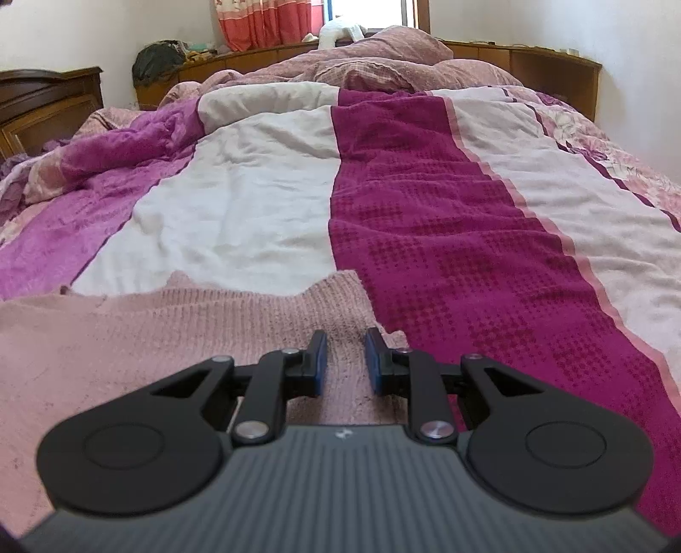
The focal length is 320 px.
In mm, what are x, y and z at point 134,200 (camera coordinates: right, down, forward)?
(-317, -93, 394)

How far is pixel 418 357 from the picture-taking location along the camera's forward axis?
0.092 metres

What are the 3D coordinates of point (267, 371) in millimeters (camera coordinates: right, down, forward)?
(-22, 30, 82)

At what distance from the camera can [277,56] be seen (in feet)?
5.899

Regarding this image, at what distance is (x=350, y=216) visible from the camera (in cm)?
27.8

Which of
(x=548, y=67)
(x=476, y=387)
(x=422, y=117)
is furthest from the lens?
(x=548, y=67)

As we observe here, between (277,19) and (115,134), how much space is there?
1.970m

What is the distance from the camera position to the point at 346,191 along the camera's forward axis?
0.317 metres

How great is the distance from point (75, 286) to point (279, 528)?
0.332 meters

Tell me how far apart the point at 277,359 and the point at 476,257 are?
0.166m

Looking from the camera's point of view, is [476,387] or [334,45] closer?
[476,387]

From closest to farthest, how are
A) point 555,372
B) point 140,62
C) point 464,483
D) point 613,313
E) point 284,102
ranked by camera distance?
point 464,483 → point 555,372 → point 613,313 → point 284,102 → point 140,62

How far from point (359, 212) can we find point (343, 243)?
0.046 m

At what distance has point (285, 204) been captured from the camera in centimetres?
31.3

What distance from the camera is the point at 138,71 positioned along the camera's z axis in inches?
66.41

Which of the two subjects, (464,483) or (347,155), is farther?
(347,155)

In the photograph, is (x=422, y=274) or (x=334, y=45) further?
(x=334, y=45)

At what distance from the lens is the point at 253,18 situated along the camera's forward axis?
1.784 metres

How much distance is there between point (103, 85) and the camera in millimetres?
1397

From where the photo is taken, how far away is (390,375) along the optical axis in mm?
93

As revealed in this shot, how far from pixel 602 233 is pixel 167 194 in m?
0.503

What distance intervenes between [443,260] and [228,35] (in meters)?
2.548

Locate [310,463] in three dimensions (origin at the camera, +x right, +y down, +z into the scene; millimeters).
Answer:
(-6, 36, 48)
